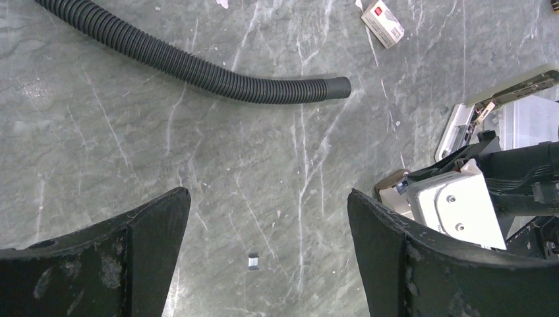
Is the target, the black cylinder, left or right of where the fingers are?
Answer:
Left.
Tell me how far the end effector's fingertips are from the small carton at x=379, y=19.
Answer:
~0.303 m.
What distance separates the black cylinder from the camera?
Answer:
~0.267 m.
